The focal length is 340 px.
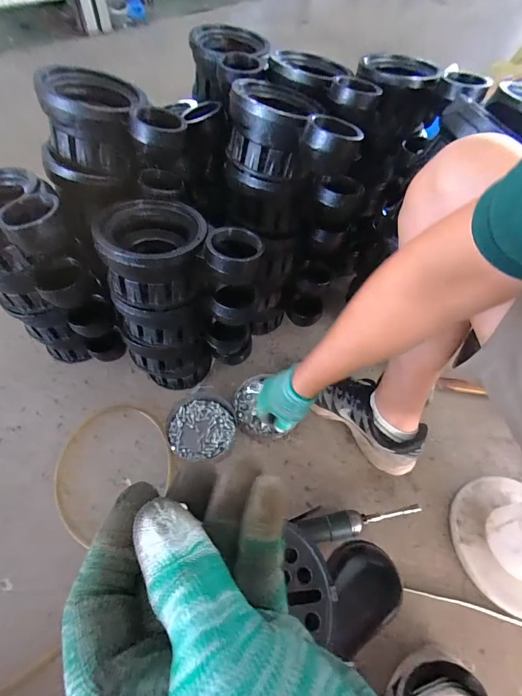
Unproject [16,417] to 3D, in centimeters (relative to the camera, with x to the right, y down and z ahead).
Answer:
(-46.8, 13.3, 65.8)

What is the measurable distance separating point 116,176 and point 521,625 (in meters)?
0.923

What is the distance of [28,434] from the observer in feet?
2.123

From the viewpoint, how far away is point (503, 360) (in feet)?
1.298

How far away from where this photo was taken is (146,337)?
54.2cm

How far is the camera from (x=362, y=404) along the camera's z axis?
0.612 m

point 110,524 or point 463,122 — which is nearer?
point 110,524

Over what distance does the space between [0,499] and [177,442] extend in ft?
0.995

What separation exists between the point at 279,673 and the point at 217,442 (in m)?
0.575

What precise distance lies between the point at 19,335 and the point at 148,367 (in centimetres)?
35.8

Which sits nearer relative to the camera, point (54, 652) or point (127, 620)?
point (127, 620)

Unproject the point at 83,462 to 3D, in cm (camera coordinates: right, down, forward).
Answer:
(-32.2, 20.7, 62.1)

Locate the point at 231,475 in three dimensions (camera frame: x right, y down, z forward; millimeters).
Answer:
(-13, 55, 150)

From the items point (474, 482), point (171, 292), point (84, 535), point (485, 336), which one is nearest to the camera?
point (485, 336)

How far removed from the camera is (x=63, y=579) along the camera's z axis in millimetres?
550

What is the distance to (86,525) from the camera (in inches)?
22.34

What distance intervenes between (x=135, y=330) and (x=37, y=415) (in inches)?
12.01

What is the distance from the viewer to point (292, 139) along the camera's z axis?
47.3cm

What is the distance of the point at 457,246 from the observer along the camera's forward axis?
286 millimetres

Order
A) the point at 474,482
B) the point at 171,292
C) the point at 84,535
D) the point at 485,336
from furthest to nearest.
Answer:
the point at 474,482
the point at 84,535
the point at 171,292
the point at 485,336

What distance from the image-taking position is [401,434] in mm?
594

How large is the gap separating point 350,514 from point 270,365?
331 millimetres

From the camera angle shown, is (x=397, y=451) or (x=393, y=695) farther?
(x=397, y=451)
